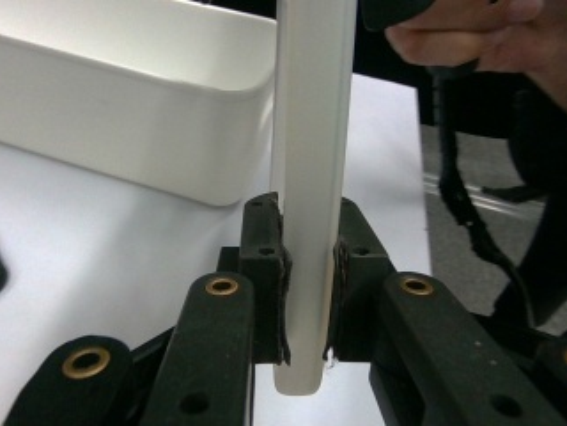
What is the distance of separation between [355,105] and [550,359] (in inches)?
13.62

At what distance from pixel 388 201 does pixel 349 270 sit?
8.95 inches

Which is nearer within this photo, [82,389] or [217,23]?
[82,389]

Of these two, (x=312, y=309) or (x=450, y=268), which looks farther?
(x=450, y=268)

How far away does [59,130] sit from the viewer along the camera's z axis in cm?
24.1

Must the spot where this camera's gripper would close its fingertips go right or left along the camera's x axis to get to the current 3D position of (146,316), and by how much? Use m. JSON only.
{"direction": "left", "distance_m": 0.077}

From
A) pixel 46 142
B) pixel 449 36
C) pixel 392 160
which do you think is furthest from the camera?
pixel 392 160

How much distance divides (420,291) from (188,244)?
0.188 metres

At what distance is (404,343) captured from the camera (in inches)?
2.52

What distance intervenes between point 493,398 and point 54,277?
8.84 inches

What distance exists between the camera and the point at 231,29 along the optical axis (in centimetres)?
27.3

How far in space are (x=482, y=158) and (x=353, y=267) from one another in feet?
5.815

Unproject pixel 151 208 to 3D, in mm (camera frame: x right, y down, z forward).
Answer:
(-89, -3, 255)

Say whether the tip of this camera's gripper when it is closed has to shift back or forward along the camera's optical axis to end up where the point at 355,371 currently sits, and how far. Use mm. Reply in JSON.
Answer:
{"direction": "forward", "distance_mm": 90}

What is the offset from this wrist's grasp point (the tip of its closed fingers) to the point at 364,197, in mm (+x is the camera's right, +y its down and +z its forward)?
(57, -19, 180)

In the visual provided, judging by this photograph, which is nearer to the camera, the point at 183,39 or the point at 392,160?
the point at 183,39

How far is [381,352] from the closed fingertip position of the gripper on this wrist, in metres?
0.044

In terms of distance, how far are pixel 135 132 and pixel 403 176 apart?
20.8cm

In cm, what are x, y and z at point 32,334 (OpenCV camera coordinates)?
(-12.8, 6.2, 18.8)

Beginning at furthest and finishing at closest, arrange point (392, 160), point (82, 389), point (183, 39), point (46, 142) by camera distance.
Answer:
point (392, 160) > point (183, 39) > point (46, 142) > point (82, 389)

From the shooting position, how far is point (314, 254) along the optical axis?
80mm

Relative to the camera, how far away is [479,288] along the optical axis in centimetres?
117.0

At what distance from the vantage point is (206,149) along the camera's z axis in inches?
8.65

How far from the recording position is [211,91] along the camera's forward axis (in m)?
0.188

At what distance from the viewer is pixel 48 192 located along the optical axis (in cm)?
25.0

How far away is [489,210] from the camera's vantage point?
1.441m

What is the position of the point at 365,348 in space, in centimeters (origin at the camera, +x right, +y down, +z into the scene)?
(1.8, 3.0, 8.5)
